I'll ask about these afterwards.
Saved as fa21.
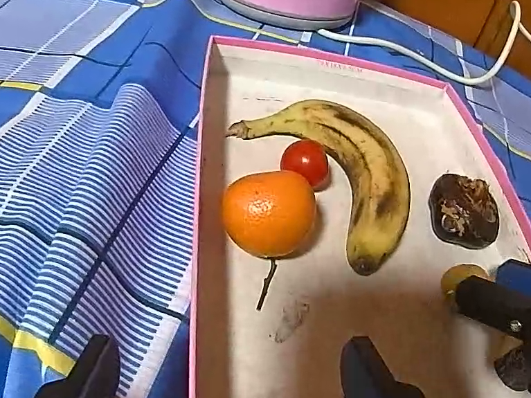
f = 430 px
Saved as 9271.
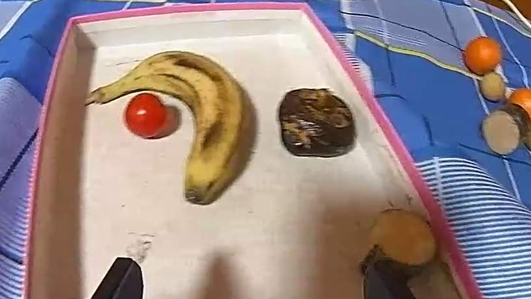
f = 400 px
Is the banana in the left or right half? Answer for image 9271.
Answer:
left
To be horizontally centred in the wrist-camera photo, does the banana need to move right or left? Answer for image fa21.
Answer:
left
